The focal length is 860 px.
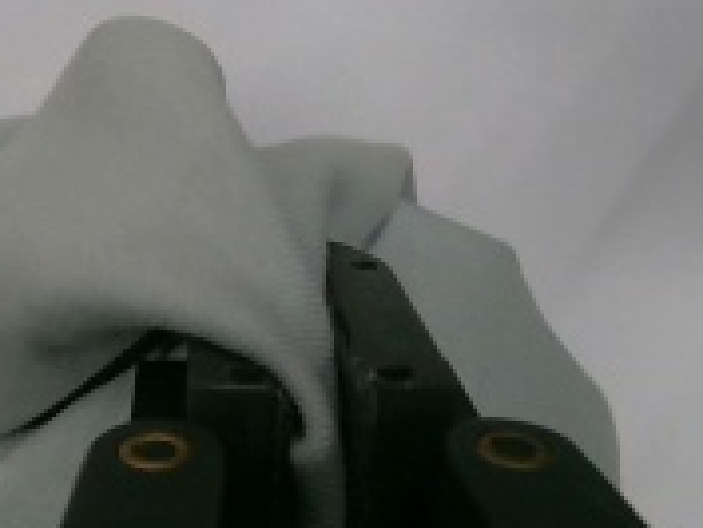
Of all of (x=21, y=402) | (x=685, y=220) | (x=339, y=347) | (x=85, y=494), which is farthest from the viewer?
(x=685, y=220)

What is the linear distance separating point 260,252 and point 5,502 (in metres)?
0.053

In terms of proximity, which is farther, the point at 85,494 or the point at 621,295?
the point at 621,295

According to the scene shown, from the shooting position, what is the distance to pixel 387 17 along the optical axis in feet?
1.076

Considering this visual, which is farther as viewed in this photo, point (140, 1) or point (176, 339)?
point (140, 1)

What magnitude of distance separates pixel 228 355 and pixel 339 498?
1.8 centimetres

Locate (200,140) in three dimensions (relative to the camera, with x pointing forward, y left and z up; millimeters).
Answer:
(102, 18, 15)

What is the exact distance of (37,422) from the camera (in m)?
0.118

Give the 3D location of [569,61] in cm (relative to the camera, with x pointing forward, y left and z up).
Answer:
(33.9, -7.8, 7.5)

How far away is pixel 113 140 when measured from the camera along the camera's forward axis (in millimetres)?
106

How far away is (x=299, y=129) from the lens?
314 mm

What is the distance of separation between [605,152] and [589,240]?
0.033 m

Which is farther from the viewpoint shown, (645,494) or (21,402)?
(645,494)

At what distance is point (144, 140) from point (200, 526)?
0.182 feet

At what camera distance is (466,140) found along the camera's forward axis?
0.326 metres

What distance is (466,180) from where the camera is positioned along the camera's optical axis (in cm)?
32.3

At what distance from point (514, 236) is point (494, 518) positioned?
26.3 cm

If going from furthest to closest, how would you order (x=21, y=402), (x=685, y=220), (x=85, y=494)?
(x=685, y=220), (x=21, y=402), (x=85, y=494)

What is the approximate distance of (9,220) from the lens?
107 mm

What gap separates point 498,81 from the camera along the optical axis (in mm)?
332

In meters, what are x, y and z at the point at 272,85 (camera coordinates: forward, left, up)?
(0.315, 0.030, 0.065)

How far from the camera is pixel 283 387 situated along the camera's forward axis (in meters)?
0.086
